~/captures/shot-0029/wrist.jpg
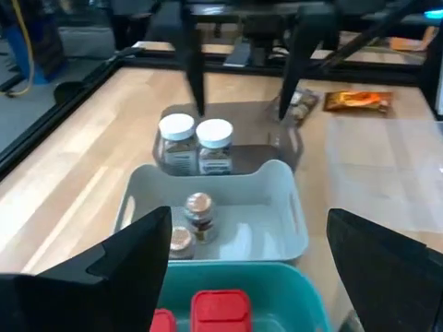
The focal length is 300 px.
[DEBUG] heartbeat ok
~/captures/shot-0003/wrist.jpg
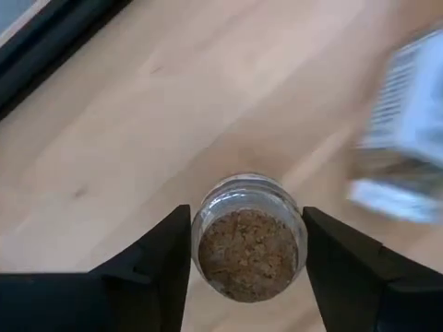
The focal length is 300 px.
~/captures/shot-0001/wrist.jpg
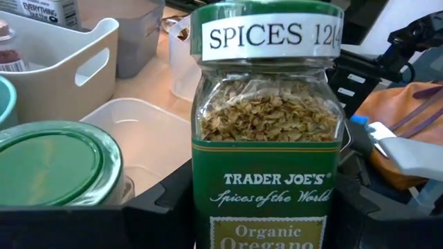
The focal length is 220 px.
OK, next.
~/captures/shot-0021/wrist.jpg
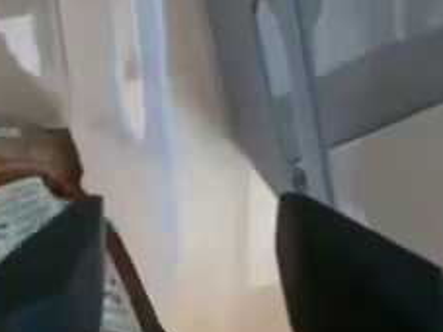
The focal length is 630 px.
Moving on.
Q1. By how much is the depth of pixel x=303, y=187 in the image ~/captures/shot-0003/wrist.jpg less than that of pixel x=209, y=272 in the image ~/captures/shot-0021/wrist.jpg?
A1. 0.076m

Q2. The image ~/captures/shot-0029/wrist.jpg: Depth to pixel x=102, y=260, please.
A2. 0.065m

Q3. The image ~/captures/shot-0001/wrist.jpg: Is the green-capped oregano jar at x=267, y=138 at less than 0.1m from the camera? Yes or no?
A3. yes

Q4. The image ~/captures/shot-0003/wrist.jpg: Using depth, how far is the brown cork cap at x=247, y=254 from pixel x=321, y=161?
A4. 0.123m

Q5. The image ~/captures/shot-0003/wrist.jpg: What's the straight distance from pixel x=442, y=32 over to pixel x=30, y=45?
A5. 0.220m

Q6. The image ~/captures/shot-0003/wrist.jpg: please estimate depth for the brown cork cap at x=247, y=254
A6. 0.089m

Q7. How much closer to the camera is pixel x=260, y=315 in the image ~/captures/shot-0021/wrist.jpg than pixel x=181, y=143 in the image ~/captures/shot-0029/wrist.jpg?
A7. 0.095m

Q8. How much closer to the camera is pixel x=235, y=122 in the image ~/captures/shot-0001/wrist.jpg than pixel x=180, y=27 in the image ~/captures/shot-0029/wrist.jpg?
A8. 0.148m

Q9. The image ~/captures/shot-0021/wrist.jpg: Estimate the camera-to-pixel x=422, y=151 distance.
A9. 0.264m

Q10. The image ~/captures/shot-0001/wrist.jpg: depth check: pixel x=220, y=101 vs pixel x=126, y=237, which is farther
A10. pixel x=220, y=101

